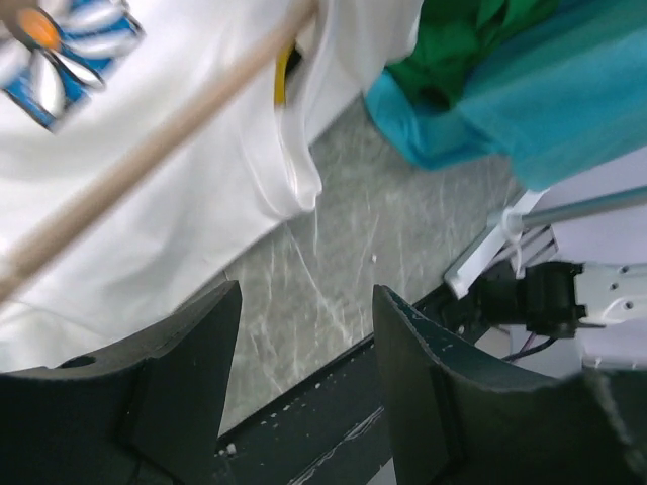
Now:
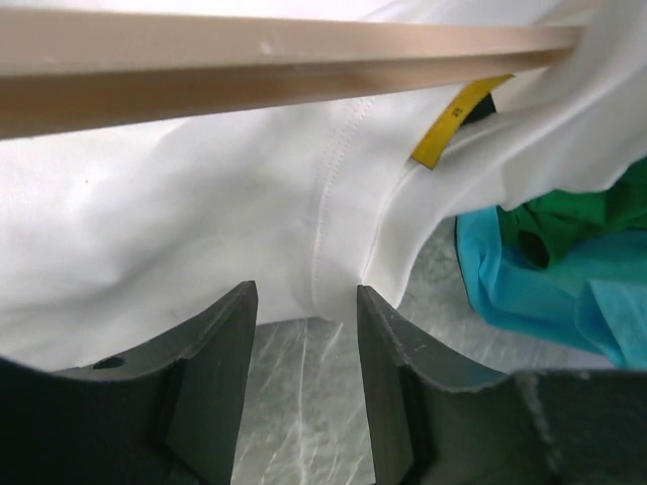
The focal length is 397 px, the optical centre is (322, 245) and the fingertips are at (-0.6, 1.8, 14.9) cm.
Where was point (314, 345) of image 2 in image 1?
[305, 245]
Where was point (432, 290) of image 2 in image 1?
[373, 167]
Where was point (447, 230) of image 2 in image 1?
[363, 118]
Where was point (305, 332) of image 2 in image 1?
[293, 239]
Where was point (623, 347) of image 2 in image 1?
[495, 137]
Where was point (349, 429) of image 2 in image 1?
[360, 289]
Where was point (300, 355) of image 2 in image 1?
[298, 255]
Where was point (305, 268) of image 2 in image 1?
[258, 193]
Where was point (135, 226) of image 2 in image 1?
[158, 218]
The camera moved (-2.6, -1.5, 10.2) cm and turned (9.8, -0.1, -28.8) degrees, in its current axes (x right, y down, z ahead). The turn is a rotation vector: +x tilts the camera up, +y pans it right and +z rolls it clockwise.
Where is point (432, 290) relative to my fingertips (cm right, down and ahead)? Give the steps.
Same point in image 1: (373, 167)
Lens distortion: small
Without the rotation = (373, 167) rotated by (-9.8, 0.1, 28.8) degrees = (387, 267)
Parallax in x = 387 - 432 = -45 px
Pixels from centre = 387 - 322 = 65 px
Depth = (focal length * move right - pixels from centre * move ahead) / parallax = (397 * (-2.6) - 65 * 10.2) / (-45) = (-1032.2 - 663) / (-45) = -1695.2 / (-45) = 37.7 cm
Right of the camera = (x - centre x) * depth / focal length = (432 - 322) * 37.7 / 397 = 10.4 cm
Down from the camera = (y - centre y) * depth / focal length = (290 - 245) * 37.7 / 397 = 4.3 cm
Offset = (right, down, depth) - fingertips = (10.4, 4.3, 37.7) - (-0.6, 1.8, 14.9) = (11.0, 2.5, 22.8) cm
Between the fingers? no
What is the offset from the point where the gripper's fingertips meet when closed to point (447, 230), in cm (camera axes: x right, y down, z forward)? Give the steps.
Same point in image 1: (363, 118)
Lens distortion: small
Without the rotation = (363, 118) rotated by (-9.8, 0.1, 28.8) degrees = (400, 221)
Parallax in x = 400 - 447 = -47 px
Pixels from centre = 400 - 322 = 78 px
Depth = (focal length * move right - pixels from centre * move ahead) / parallax = (397 * (-2.6) - 78 * 10.2) / (-47) = (-1032.2 - 795.6) / (-47) = -1827.8 / (-47) = 38.9 cm
Right of the camera = (x - centre x) * depth / focal length = (447 - 322) * 38.9 / 397 = 12.2 cm
Down from the camera = (y - centre y) * depth / focal length = (230 - 245) * 38.9 / 397 = -1.5 cm
Offset = (right, down, depth) - fingertips = (12.2, -1.5, 38.9) - (-0.6, 1.8, 14.9) = (12.8, -3.3, 24.0) cm
Between the fingers? no
